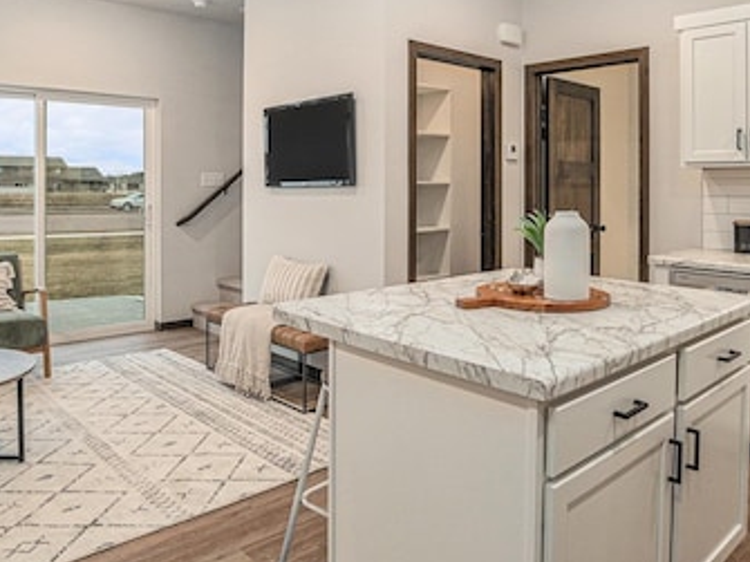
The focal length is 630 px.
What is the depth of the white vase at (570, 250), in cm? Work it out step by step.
Edge pixels: (567, 209), (566, 302)
Actual span ≈ 27.2 cm
Apparent span = √((567 - 566)² + (302 - 209)²) = 93 px
Distance = focal length · actual span / apparent span = 630 · 27.2 / 93 = 184.3 cm
